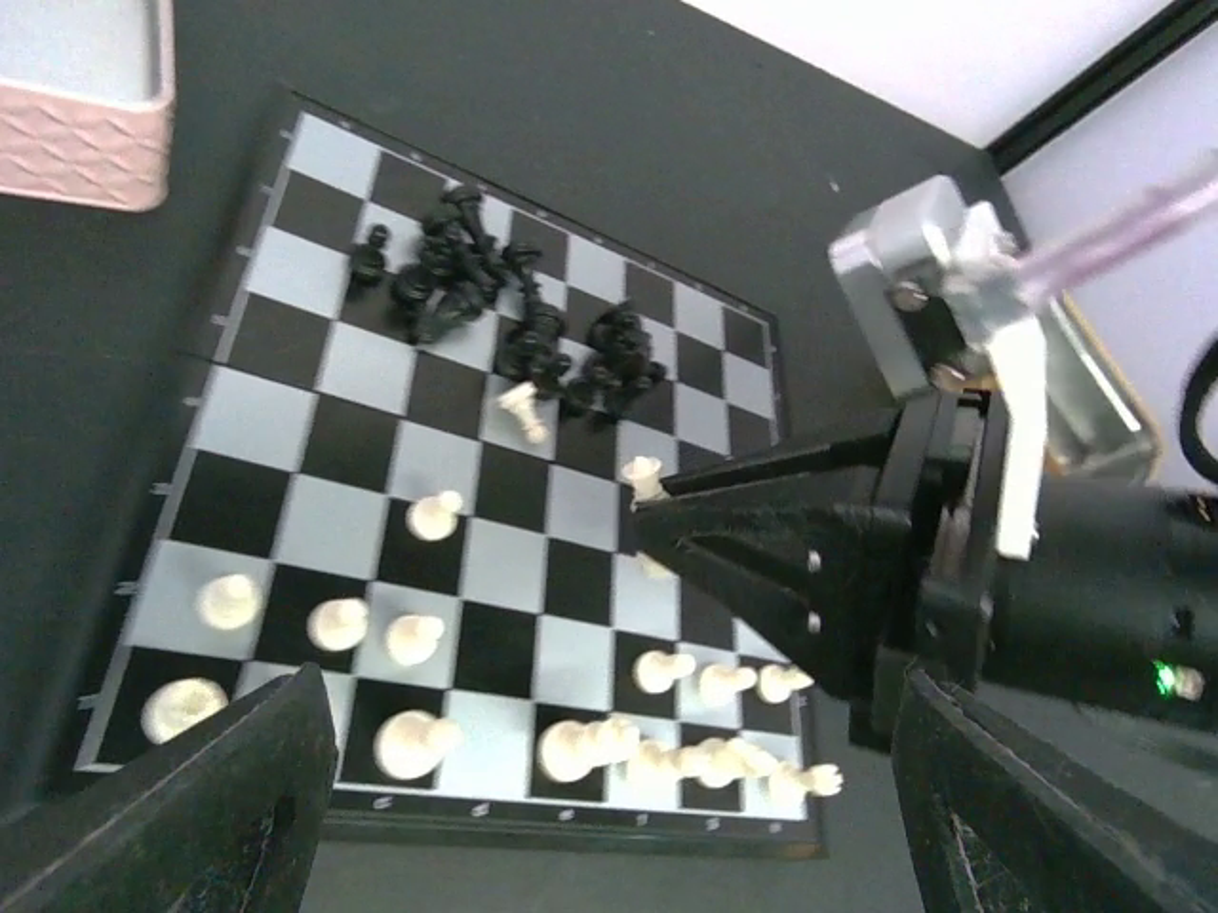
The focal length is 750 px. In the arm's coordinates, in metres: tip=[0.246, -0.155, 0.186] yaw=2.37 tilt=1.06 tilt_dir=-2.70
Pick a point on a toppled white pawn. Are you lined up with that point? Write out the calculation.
Toppled white pawn: pixel (412, 742)
Going straight down, the gripper lands at: (323, 804)
Offset right in the image ≈ 0.021 m
Offset up in the image ≈ 0.018 m
Image right, in the arm's axes = (cos(yaw), sin(yaw)) = (cos(2.37), sin(2.37)) = (-0.717, 0.697)
Image up, in the arm's axes = (-sin(yaw), cos(yaw)) = (-0.697, -0.717)
Move = offset right × image right + offset up × image up = 0.021 × (-0.717, 0.697) + 0.018 × (-0.697, -0.717) = (-0.028, 0.002) m
Target = tip + move = (0.246, -0.155) + (-0.028, 0.002) = (0.218, -0.153) m
Length of the move = √((-0.028)² + 0.002²) = 0.028 m
Lined up (within 0.02 m)? 0.028 ≥ 0.02, so no
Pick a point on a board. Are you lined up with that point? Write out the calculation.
Board: pixel (318, 423)
Going straight down, the gripper lands at: (323, 804)
Offset right in the image ≈ -0.027 m
Offset up in the image ≈ 0.121 m
Image right, in the arm's axes = (cos(yaw), sin(yaw)) = (cos(2.37), sin(2.37)) = (-0.717, 0.697)
Image up, in the arm's axes = (-sin(yaw), cos(yaw)) = (-0.697, -0.717)
Move = offset right × image right + offset up × image up = -0.027 × (-0.717, 0.697) + 0.121 × (-0.697, -0.717) = (-0.065, -0.106) m
Target = tip + move = (0.246, -0.155) + (-0.065, -0.106) = (0.181, -0.261) m
Length of the move = √((-0.065)² + (-0.106)²) = 0.124 m
Lined up (within 0.02 m)? 0.124 ≥ 0.02, so no
